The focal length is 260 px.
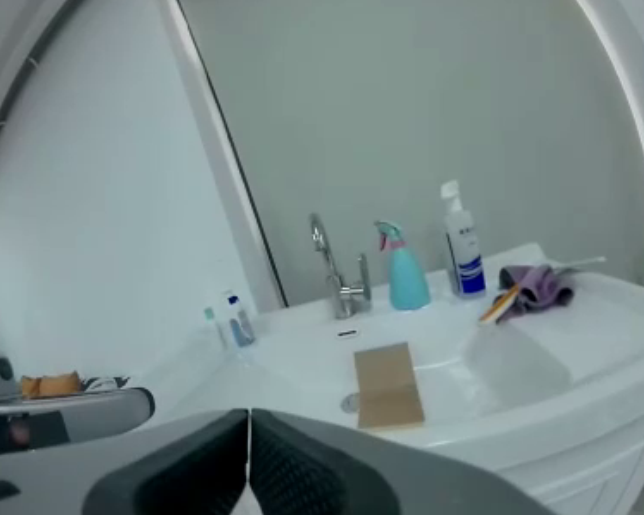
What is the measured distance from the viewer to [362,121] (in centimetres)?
83.2

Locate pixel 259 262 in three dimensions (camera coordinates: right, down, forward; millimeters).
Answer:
(-217, 17, 891)

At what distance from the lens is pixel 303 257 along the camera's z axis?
0.918 meters

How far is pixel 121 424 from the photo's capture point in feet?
0.345

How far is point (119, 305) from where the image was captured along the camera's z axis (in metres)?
0.879

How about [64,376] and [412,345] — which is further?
[64,376]

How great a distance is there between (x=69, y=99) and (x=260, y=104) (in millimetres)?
1044

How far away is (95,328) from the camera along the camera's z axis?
3.084 ft

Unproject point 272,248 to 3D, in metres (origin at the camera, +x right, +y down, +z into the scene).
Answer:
(-0.174, -0.032, 0.931)

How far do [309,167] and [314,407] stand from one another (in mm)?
723

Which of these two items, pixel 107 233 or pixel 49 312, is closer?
pixel 107 233

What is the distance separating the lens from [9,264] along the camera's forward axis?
1.122 metres

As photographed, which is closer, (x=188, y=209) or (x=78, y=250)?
(x=188, y=209)

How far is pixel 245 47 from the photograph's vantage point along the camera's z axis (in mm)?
846

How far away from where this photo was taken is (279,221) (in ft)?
3.004

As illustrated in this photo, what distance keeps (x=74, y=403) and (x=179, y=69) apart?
1.043 m

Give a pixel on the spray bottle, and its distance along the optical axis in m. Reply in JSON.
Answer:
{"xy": [398, 267], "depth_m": 0.582}

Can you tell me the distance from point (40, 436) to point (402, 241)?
0.625 m
